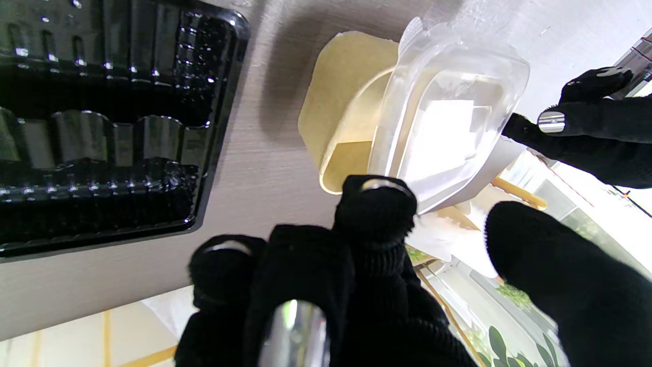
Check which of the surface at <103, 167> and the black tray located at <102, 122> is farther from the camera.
The surface at <103, 167>, it's more distant.

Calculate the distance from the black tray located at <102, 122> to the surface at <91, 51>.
My estimate is 3.3 cm.

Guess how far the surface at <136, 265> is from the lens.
Its depth is about 26.2 cm.

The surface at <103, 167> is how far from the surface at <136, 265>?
The distance is about 13.5 cm.

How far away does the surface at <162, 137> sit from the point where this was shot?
Estimated at 14.4 cm.

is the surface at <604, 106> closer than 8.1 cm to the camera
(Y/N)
N

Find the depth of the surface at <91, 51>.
Estimated at 12.4 cm.

